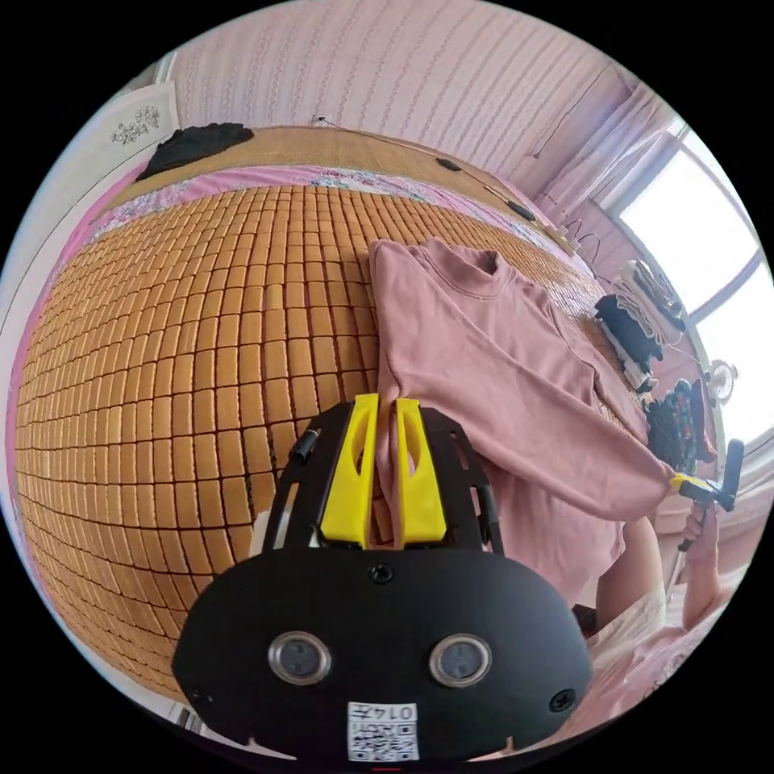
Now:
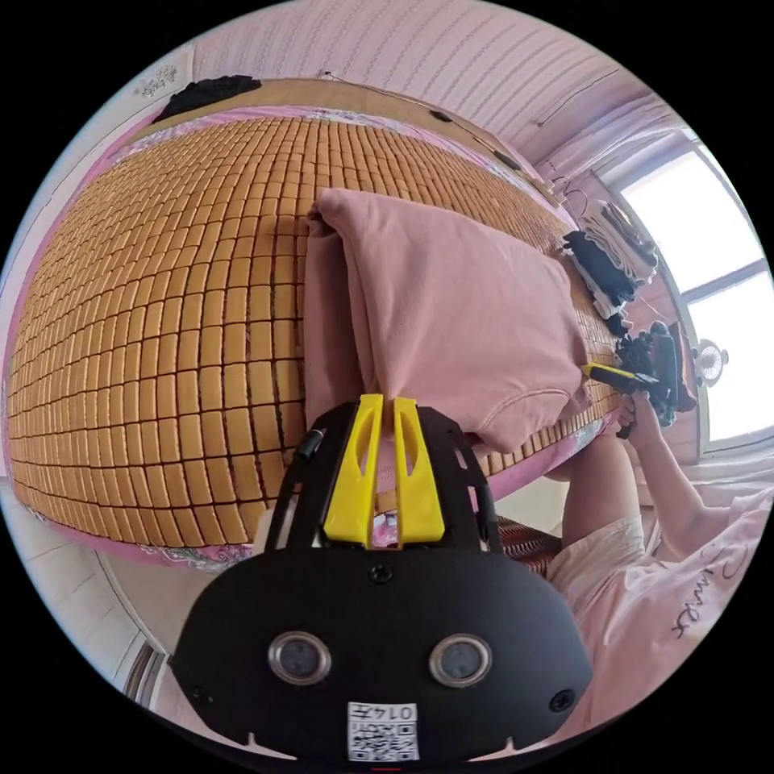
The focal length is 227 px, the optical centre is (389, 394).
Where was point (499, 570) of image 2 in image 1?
on the gripper
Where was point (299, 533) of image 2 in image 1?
on the gripper
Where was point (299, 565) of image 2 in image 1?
on the gripper
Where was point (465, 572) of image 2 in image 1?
on the gripper
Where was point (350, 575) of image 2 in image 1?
on the gripper
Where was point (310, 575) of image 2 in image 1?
on the gripper
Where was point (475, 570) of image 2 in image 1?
on the gripper
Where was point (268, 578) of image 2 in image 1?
on the gripper
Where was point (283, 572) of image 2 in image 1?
on the gripper
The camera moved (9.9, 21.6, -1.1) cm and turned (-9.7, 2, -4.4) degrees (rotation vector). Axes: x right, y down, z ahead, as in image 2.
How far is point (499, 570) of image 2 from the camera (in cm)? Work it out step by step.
In image 1: it moves with the camera, so can't triangulate
Depth ≈ 4.5 cm
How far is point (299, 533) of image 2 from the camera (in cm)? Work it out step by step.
In image 1: it moves with the camera, so can't triangulate
Depth ≈ 5.8 cm
